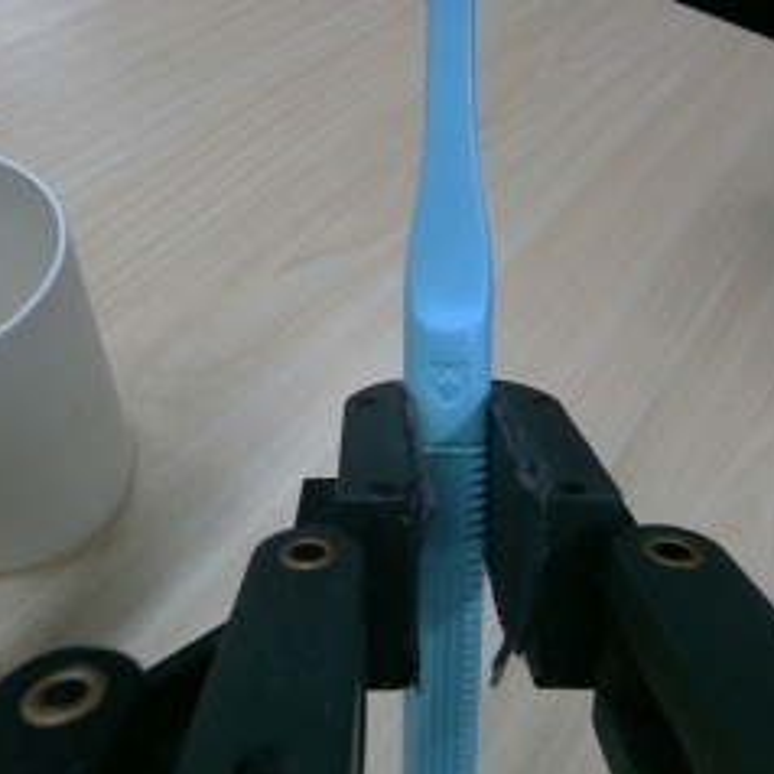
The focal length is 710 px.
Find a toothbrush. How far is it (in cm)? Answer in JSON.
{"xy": [450, 239], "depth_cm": 8.9}
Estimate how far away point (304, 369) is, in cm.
26.6
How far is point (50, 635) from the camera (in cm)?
20.0
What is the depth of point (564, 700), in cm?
20.6
